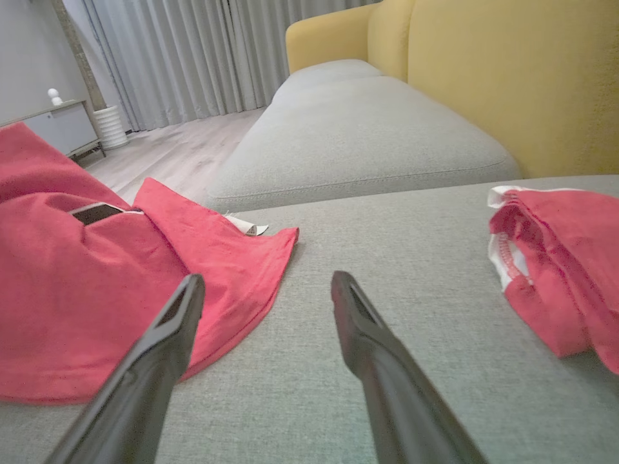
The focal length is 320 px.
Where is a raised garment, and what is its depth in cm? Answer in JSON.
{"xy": [43, 289], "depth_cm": 21.1}
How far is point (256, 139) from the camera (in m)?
0.771
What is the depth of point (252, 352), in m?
0.203
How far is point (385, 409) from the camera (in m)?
0.068
